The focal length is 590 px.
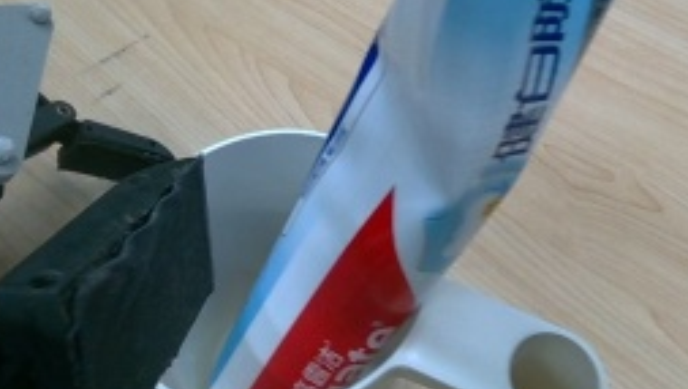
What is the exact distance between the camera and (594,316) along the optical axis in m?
0.23

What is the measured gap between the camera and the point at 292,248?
145 mm

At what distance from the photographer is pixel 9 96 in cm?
15.0

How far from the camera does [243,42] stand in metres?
0.32

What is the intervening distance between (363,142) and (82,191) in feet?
0.63

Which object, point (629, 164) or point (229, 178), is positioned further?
point (629, 164)

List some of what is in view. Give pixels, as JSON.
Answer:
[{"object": "side handle", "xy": [520, 374]}]

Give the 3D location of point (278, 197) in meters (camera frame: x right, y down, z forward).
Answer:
(-0.019, 0.000, 0.177)

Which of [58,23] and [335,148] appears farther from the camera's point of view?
[58,23]

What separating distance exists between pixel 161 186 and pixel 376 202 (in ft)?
0.15

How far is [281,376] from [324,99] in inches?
6.87

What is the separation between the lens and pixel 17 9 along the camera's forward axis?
0.17 m

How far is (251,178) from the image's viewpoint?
0.560ft

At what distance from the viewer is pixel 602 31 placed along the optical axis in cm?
32.0

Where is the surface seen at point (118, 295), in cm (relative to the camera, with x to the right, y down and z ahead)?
(-2.5, 1.1, 7.1)

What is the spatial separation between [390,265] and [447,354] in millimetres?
26

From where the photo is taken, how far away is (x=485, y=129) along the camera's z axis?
0.09 m

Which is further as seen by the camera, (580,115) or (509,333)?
(580,115)
